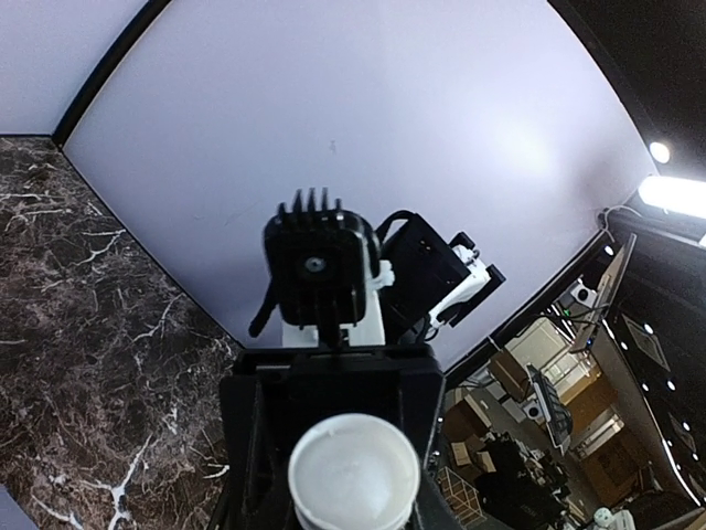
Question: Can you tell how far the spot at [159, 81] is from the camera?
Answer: The camera is 663 mm from the spot at [159, 81].

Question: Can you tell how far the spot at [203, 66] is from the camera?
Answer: The camera is 653 mm from the spot at [203, 66].

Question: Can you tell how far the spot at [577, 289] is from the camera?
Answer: The camera is 700 mm from the spot at [577, 289].

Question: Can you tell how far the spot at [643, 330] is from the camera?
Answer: The camera is 3595 mm from the spot at [643, 330].

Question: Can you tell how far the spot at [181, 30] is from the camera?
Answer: The camera is 633 mm from the spot at [181, 30].

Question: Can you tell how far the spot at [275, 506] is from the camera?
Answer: The camera is 68 mm from the spot at [275, 506].

